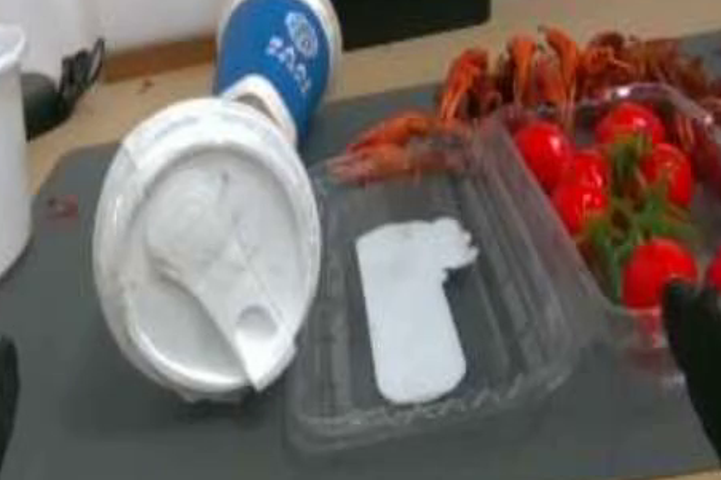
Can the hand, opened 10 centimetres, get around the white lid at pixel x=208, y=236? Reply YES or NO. YES
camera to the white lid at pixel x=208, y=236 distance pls 0.287 metres from the camera.
